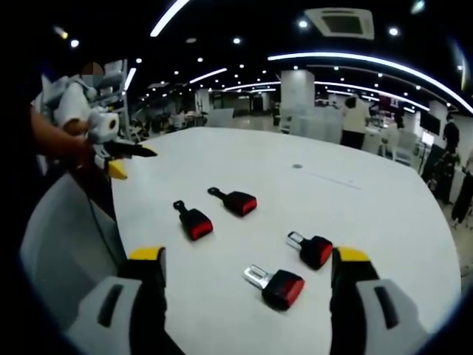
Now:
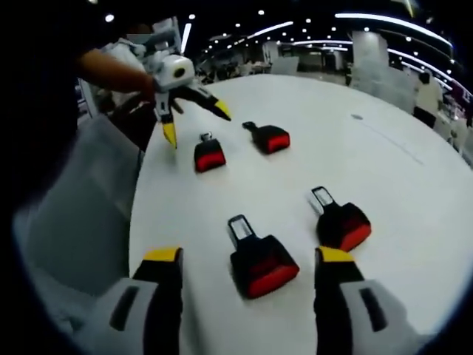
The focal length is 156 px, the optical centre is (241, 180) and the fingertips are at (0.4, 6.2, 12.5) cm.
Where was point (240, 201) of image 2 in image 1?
[240, 256]
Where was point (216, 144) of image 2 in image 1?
[200, 214]
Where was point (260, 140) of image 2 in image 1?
[232, 205]
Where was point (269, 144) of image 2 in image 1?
[243, 209]
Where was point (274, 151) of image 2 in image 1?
[246, 212]
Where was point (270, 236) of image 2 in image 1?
[280, 270]
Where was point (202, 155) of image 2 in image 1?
[194, 226]
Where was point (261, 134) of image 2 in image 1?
[232, 200]
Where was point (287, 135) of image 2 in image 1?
[255, 199]
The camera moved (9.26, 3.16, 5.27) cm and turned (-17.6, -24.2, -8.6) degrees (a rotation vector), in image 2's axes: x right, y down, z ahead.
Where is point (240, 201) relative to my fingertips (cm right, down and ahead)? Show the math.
Match in image 1: (240, 256)
Lens distortion: small
Without the rotation = (240, 256) rotated by (17.6, 24.2, 8.6) degrees = (299, 210)
Parallax in x = 299 - 240 = 59 px
Pixels from centre = 299 - 241 = 58 px
Depth = (focal length * move right - pixels from centre * move ahead) / parallax = (156 * 9.26 - 58 * 5.27) / 59 = (1444.56 - 305.66) / 59 = 1138.9 / 59 = 19.3 cm
Right of the camera = (x - centre x) * depth / focal length = (240 - 241) * 19.3 / 156 = -0.1 cm
Down from the camera = (y - centre y) * depth / focal length = (201 - 180) * 19.3 / 156 = 2.6 cm
Offset = (right, down, depth) - fingertips = (-0.1, 2.6, 19.3) - (0.4, 6.2, 12.5) = (-0.5, -3.6, 6.8) cm
Between the fingers? no
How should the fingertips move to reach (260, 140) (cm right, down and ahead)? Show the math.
Match in image 1: (232, 205)
Lens distortion: small
Without the rotation = (232, 205) rotated by (17.6, 24.2, 8.6) degrees = (301, 160)
Parallax in x = 301 - 260 = 41 px
Pixels from centre = 301 - 241 = 60 px
Depth = (focal length * move right - pixels from centre * move ahead) / parallax = (156 * 9.26 - 60 * 5.27) / 41 = (1444.56 - 316.2) / 41 = 1128.36 / 41 = 27.5 cm
Right of the camera ~ 3.4 cm
Down from the camera ~ -7.3 cm
Offset = (right, down, depth) - fingertips = (3.4, -7.3, 27.5) - (0.4, 6.2, 12.5) = (3.0, -13.5, 15.0) cm
Between the fingers? no
